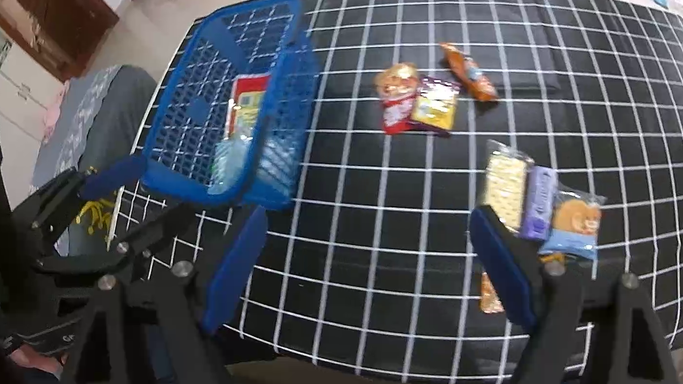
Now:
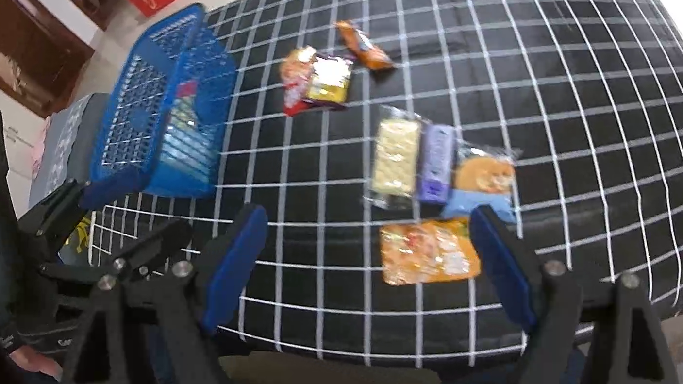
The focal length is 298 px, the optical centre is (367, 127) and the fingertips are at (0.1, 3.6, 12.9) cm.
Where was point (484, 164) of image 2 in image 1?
[578, 207]
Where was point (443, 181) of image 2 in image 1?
[545, 220]
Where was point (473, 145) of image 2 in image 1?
[568, 189]
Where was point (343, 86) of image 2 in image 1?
[450, 113]
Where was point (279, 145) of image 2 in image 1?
[376, 165]
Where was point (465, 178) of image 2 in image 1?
[563, 219]
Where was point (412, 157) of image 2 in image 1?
[519, 195]
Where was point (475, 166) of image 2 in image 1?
[571, 208]
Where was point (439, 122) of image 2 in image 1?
[540, 162]
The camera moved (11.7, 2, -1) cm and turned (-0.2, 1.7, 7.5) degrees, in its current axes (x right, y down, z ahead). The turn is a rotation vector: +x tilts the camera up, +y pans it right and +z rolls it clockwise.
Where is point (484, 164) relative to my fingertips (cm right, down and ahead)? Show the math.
In image 1: (578, 207)
Lens distortion: too large to triangulate
Estimated depth ≈ 26.9 cm
Right of the camera ≈ 11.2 cm
Down from the camera ≈ 3.6 cm
From the fingertips = (right, down, depth) - fingertips = (11.2, 3.6, 26.9) - (0.1, 3.6, 12.9) = (11.1, 0.0, 14.0) cm
Is that point where the fingertips would close? no
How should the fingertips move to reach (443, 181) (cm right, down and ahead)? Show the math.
In image 1: (545, 220)
Lens distortion: too large to triangulate
Estimated depth ≈ 27.6 cm
Right of the camera ≈ 7.3 cm
Down from the camera ≈ 5.2 cm
From the fingertips = (right, down, depth) - fingertips = (7.3, 5.2, 27.6) - (0.1, 3.6, 12.9) = (7.2, 1.6, 14.7) cm
Is that point where the fingertips would close? no
